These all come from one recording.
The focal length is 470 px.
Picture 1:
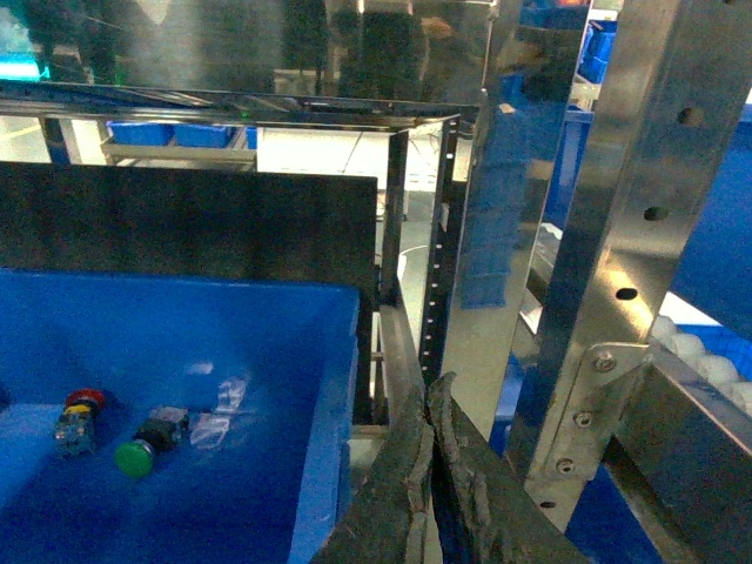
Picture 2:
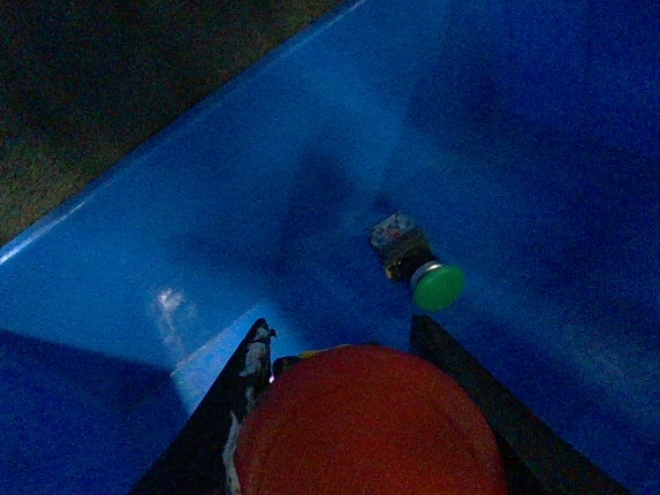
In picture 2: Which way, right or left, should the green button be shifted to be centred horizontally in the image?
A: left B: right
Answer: A
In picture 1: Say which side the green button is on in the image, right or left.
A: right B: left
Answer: B
